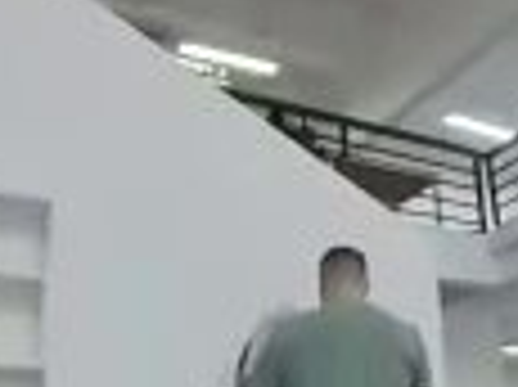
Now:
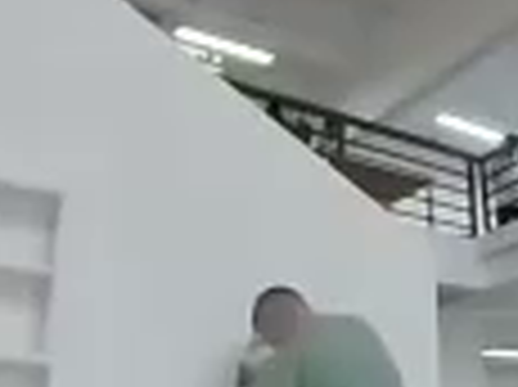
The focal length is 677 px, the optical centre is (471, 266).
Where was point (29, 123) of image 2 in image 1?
[30, 141]
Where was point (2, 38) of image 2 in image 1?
[2, 62]
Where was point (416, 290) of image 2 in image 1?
[423, 286]
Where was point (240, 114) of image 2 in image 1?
[243, 125]
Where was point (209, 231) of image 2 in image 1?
[210, 238]
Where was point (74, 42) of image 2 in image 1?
[61, 55]
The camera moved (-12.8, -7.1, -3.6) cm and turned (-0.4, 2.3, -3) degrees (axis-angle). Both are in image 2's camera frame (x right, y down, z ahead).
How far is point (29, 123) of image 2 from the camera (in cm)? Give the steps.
In image 1: (30, 141)
Lens distortion: too large to triangulate
Depth by eye ≈ 220.6 cm
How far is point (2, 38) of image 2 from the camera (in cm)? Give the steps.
In image 1: (2, 62)
Lens distortion: too large to triangulate
Depth by eye ≈ 220.8 cm
